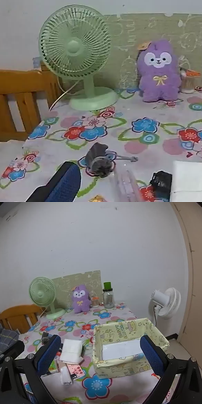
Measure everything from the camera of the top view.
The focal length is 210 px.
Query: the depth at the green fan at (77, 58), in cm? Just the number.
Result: 58.3
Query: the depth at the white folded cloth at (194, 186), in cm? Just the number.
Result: 27.1
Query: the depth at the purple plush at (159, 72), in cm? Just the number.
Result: 66.3
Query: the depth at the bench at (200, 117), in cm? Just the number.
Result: 54.3
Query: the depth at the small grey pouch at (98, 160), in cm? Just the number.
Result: 38.6
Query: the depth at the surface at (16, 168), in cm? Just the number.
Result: 45.2
